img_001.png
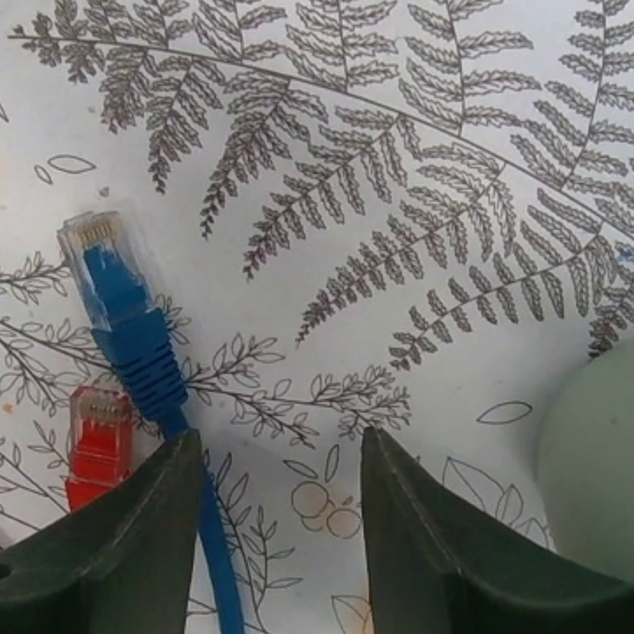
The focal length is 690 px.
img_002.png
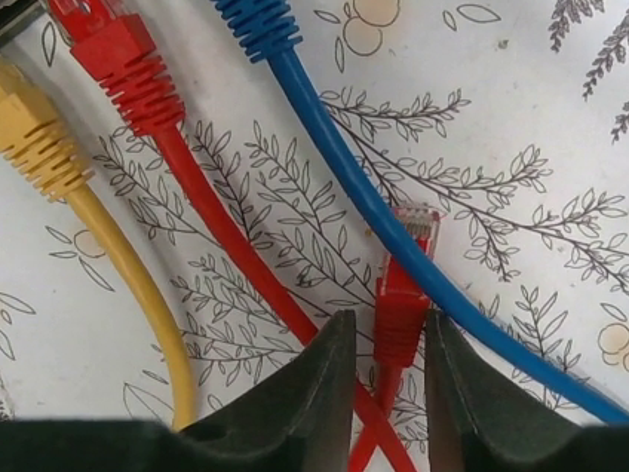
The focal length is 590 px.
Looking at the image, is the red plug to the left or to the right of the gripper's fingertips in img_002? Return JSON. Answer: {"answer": "left"}
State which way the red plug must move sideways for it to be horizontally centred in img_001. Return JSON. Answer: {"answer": "right"}
